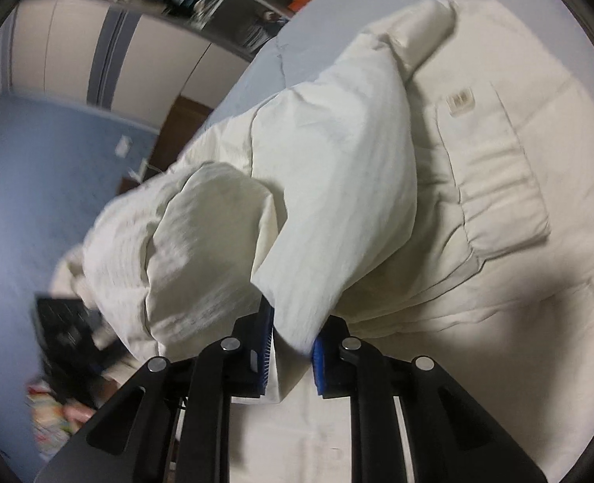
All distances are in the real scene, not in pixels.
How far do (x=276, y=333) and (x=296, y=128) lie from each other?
118 millimetres

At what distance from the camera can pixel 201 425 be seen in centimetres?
4.2

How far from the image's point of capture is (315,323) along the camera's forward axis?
0.302 ft

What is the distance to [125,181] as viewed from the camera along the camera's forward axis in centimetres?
127.1

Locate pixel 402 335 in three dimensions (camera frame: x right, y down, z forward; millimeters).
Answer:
(79, 70, 159)

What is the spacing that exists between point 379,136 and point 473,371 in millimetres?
157

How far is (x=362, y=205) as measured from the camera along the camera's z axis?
10.5 centimetres

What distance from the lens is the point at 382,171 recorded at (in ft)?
0.357

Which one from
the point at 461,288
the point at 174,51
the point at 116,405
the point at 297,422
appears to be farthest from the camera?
the point at 174,51

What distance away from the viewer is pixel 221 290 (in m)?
0.115

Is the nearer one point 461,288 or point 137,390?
point 137,390

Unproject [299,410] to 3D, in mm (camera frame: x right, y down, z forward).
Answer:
(4, 171, 200)

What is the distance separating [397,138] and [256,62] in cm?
83.4

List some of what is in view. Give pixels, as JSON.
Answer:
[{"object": "chest pocket", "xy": [495, 172]}, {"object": "blue floor", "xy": [8, 375]}]

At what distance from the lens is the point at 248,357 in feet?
0.239

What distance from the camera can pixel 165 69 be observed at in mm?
1054

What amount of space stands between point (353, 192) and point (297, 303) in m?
0.054

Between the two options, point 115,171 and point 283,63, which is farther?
point 115,171
